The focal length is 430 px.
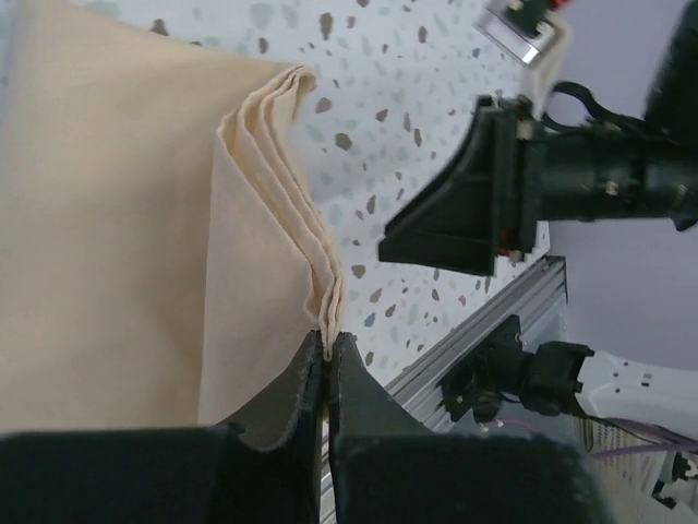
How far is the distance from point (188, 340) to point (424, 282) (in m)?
0.30

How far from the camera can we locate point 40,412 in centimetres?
23.4

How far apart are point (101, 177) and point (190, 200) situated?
51 millimetres

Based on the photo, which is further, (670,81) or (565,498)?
(670,81)

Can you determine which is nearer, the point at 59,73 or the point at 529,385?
the point at 59,73

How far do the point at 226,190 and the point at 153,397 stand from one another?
170 mm

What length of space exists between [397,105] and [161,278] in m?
0.30

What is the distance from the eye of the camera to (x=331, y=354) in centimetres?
12.2

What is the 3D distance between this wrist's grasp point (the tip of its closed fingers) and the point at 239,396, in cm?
5.1

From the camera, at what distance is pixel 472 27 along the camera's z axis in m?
0.53

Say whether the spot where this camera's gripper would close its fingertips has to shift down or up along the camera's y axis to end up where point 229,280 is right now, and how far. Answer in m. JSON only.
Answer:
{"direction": "up", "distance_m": 0.019}

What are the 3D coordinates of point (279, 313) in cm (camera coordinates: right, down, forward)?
(-2.9, 1.8, 16.0)

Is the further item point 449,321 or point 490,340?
point 490,340

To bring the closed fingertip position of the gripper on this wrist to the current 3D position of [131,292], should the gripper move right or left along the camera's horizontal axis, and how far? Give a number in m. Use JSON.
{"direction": "left", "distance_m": 0.130}

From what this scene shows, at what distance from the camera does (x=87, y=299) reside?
24.5 centimetres

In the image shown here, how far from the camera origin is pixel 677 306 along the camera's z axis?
2.233 ft

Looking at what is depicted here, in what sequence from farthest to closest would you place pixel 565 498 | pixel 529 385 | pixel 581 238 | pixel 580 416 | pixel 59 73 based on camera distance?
pixel 581 238
pixel 529 385
pixel 580 416
pixel 59 73
pixel 565 498

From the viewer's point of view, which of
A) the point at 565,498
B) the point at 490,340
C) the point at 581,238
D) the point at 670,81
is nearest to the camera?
the point at 565,498

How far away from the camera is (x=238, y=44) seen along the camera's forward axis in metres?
0.32

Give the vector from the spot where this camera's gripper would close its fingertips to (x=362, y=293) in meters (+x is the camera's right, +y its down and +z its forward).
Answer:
(0.015, 0.004, 0.294)

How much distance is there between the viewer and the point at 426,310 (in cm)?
52.2

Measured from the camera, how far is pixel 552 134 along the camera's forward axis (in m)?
0.25

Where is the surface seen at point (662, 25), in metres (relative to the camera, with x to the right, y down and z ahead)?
(0.409, -0.320, 0.562)

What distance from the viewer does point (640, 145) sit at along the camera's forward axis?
9.26 inches

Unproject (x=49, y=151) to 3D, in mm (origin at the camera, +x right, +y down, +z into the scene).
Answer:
(-167, -62, 229)

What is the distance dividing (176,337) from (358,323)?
204 mm

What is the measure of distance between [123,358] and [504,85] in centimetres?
57.9
